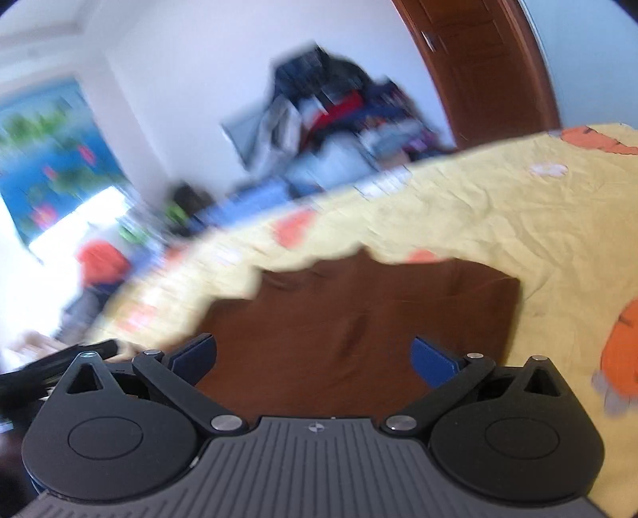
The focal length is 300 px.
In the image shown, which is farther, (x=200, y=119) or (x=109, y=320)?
(x=200, y=119)

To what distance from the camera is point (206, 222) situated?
43.22 inches

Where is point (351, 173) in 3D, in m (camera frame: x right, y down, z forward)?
(0.221, -0.585, 1.776)

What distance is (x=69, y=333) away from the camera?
71.8 cm

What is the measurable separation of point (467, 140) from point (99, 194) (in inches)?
122.14

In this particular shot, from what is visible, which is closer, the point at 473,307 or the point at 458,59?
the point at 473,307

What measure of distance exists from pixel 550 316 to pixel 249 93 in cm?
260.1

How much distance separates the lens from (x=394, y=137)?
1.745 m

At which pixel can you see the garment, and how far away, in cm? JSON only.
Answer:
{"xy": [359, 315], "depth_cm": 27.5}

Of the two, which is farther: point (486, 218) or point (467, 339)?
point (486, 218)

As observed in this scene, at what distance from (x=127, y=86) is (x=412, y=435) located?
3570 millimetres

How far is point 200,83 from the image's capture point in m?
2.166

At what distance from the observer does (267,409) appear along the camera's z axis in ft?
0.747

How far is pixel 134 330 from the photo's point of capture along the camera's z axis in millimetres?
524

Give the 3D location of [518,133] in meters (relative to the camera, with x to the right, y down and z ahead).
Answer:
(1.632, -1.077, 1.793)

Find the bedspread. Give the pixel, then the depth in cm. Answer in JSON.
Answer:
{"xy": [518, 223], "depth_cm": 26.0}

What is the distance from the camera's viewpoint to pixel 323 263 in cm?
38.0

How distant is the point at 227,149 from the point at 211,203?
60.1cm

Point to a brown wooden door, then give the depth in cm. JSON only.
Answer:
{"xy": [479, 68], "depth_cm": 161.2}

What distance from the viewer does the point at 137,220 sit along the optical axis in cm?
217.3
